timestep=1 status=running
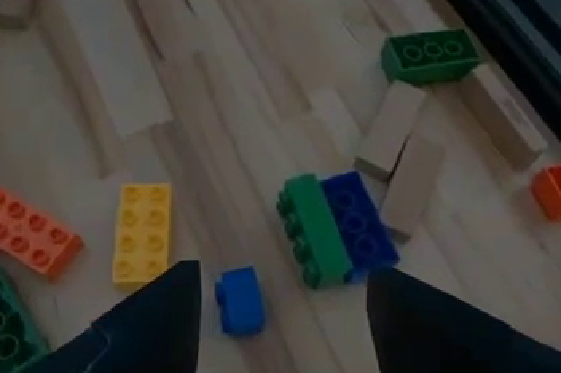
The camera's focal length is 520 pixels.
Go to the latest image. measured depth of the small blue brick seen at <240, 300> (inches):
11.2
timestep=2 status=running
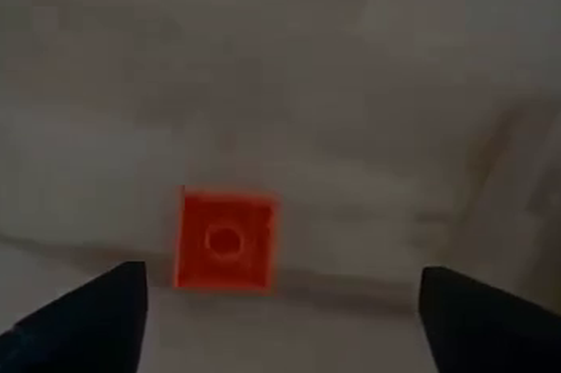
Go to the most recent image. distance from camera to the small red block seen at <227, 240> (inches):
6.8
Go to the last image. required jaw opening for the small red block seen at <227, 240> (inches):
1.2
